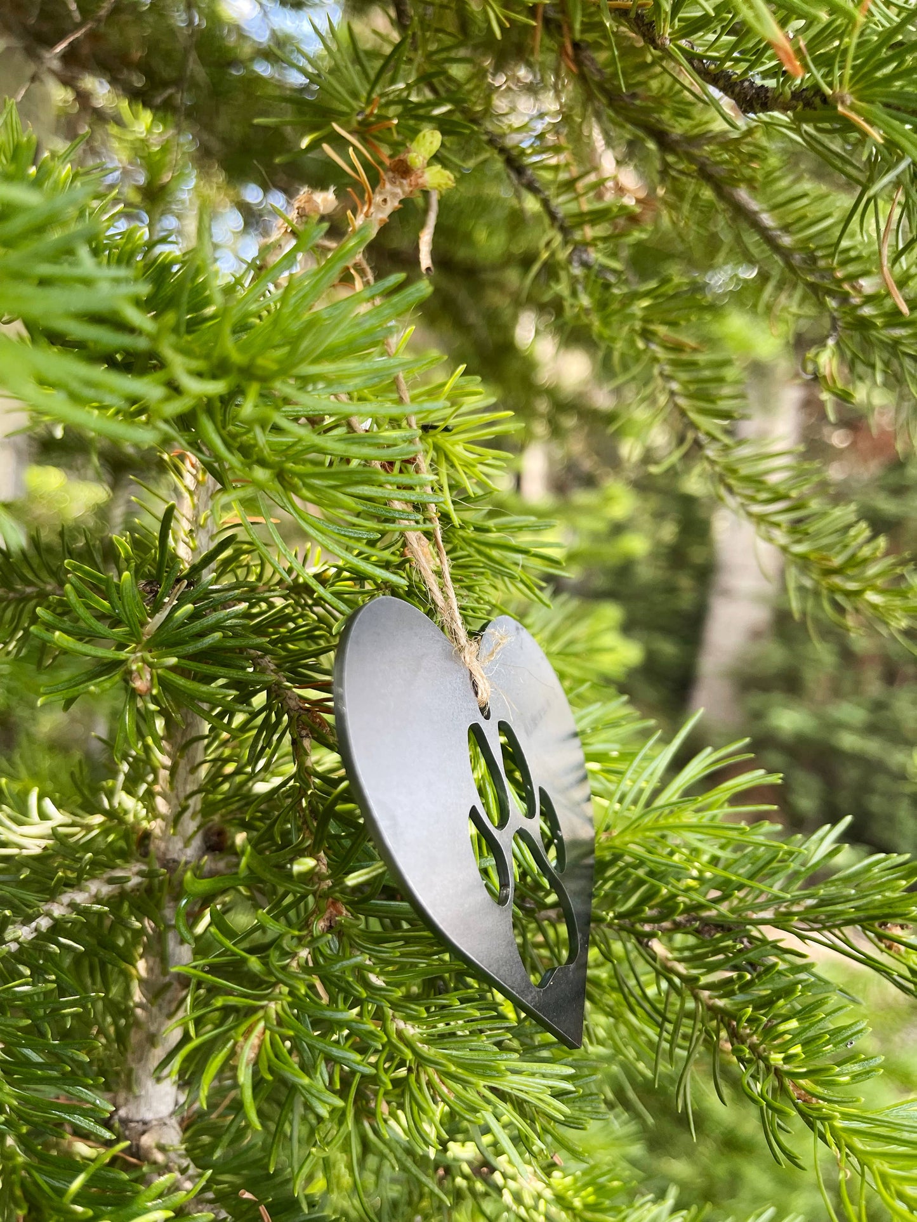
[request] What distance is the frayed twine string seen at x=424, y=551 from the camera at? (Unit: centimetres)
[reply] 18.7 centimetres
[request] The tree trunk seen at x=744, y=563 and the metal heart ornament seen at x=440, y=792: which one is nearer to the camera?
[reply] The metal heart ornament
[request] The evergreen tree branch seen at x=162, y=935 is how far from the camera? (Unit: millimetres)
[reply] 212 millimetres
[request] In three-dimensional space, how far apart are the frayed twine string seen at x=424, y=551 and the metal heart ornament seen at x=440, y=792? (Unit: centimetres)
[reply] 4.8 centimetres
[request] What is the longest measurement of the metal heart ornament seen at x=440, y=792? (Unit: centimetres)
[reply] 8.8 centimetres
